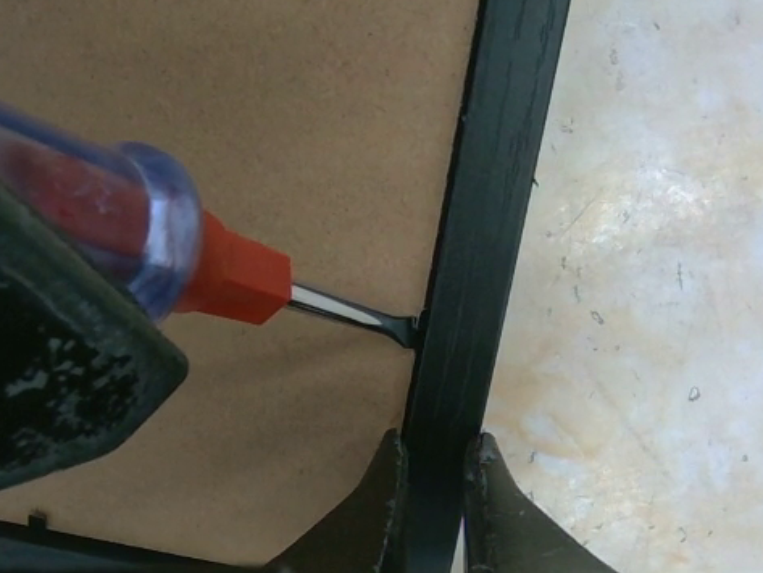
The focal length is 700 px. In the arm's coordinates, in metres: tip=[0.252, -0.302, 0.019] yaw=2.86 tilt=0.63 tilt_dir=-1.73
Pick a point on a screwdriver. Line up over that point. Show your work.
Screwdriver: at (113, 194)
Spot straight below the gripper: (442, 444)
Gap right in the image ≈ -0.024 m
Gap up in the image ≈ 0.054 m
Image right, in the arm's axes = (cos(yaw), sin(yaw)) = (cos(2.86), sin(2.86)) = (-0.961, 0.278)
Image up, in the arm's axes = (-sin(yaw), cos(yaw)) = (-0.278, -0.961)
Move = gap right × image right + gap up × image up = -0.024 × (-0.961, 0.278) + 0.054 × (-0.278, -0.961) = (0.008, -0.059) m
Goal = tip + move = (0.252, -0.302) + (0.008, -0.059) = (0.260, -0.361) m
Distance to move = √(0.008² + (-0.059)²) = 0.060 m
Lined up to begin with (within 0.02 m)? 0.060 ≥ 0.02, so no
